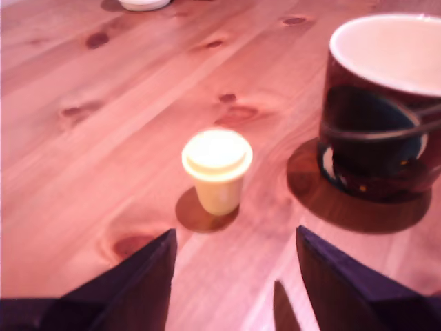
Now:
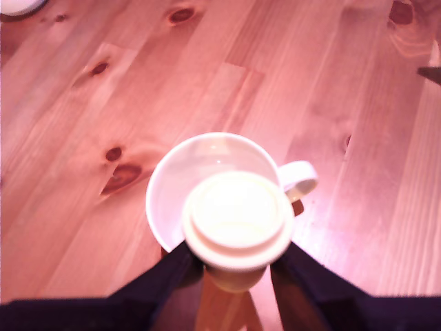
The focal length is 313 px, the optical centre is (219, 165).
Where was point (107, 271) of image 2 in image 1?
hidden
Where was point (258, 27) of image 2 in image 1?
hidden
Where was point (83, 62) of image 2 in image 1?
[199, 39]
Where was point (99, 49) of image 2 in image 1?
[214, 33]
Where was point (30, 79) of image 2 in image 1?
[146, 44]
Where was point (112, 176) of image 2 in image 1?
[226, 112]
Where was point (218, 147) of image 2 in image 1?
[397, 34]
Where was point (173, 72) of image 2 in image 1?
[289, 50]
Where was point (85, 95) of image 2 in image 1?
[199, 58]
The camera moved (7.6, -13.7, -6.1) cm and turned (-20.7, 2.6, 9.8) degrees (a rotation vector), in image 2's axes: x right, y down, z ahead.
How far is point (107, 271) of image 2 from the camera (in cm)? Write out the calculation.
Same point in image 1: hidden, so can't triangulate
Depth: about 24.9 cm
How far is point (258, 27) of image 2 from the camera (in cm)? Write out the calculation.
Same point in image 1: hidden, so can't triangulate
Depth: about 33.3 cm
